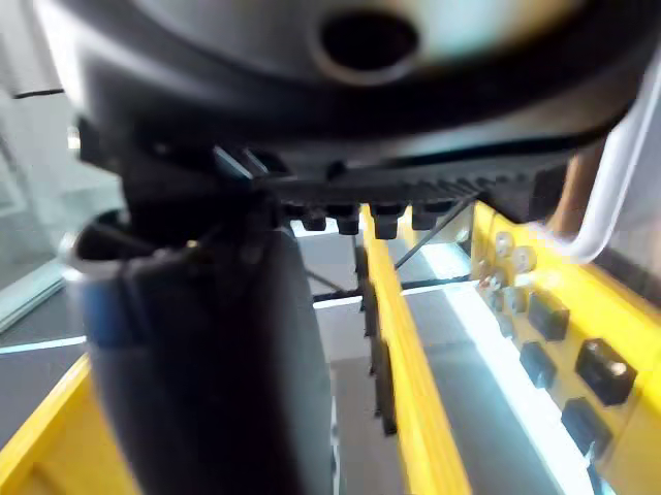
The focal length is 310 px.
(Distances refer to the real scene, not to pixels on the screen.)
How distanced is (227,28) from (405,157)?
34 mm

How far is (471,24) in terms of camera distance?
0.042 metres

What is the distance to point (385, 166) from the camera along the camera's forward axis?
5.9 centimetres

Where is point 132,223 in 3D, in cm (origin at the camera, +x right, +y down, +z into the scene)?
(-3.7, -0.5, 5.7)

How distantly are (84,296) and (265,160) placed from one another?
35mm

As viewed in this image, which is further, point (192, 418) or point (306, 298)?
point (306, 298)

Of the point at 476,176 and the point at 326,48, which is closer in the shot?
the point at 326,48

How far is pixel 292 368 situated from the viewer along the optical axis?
0.201 ft

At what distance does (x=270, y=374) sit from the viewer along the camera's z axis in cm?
5.7

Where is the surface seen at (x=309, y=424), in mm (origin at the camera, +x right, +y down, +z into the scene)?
(-6, 37, 67)

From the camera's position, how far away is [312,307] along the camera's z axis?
3.11 inches

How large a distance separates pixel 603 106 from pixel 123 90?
77 mm

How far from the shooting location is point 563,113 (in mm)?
50

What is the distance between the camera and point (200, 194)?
5.6 cm

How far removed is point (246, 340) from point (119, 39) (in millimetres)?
49

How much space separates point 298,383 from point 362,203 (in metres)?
0.044

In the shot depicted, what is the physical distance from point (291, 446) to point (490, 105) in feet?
0.235

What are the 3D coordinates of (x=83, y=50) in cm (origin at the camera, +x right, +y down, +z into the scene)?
(-3.8, -3.0, 4.5)

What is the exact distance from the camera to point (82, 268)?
0.145ft

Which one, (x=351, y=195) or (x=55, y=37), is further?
(x=351, y=195)

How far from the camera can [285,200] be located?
74 millimetres
